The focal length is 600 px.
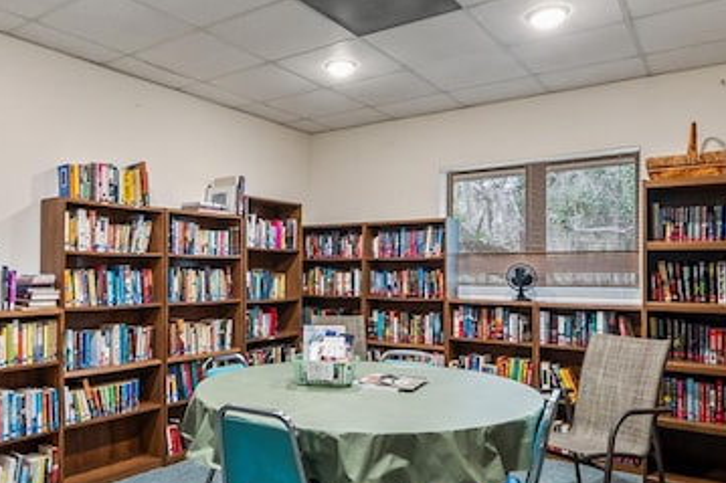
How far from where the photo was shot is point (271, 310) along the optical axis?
5260mm

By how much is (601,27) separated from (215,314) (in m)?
3.29

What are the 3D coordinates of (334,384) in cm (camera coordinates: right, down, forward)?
(-14, 66, 276)

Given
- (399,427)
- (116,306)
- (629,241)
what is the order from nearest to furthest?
(399,427) < (116,306) < (629,241)

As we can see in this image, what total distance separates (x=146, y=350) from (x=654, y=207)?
3.54 metres

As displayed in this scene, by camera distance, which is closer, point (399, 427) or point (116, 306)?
point (399, 427)

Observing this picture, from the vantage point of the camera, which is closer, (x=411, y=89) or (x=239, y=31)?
(x=239, y=31)

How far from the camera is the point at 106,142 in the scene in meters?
4.04

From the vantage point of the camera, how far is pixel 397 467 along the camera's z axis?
6.63 feet

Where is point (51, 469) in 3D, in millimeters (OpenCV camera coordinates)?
(-1812, 1331, 3247)

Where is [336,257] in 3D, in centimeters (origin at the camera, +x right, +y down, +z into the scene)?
(-26, 15, 544)

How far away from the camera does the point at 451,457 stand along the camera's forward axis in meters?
2.07

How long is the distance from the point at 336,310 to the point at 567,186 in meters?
2.19

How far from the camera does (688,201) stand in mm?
4355

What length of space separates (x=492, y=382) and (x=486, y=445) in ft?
2.75

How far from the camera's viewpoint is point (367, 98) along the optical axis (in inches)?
197

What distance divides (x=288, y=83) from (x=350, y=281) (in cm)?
184

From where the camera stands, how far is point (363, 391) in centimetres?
270

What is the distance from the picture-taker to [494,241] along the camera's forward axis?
5.20m

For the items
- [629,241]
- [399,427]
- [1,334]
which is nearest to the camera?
[399,427]

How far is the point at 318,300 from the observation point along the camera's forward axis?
5.65 m

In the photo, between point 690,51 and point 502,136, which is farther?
point 502,136

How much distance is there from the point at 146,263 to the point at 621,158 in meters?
3.53
